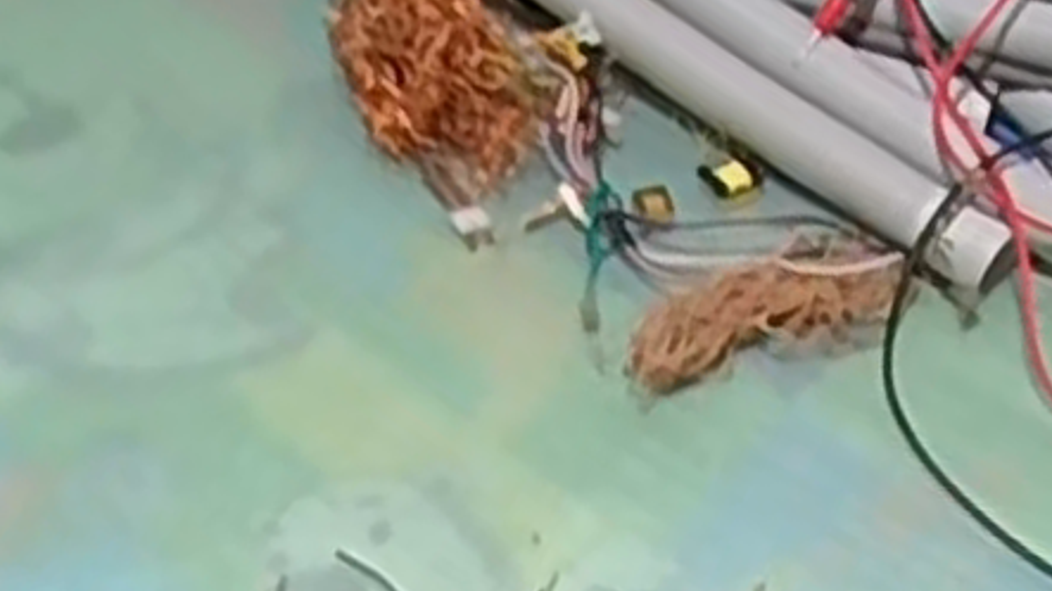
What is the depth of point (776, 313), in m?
0.65
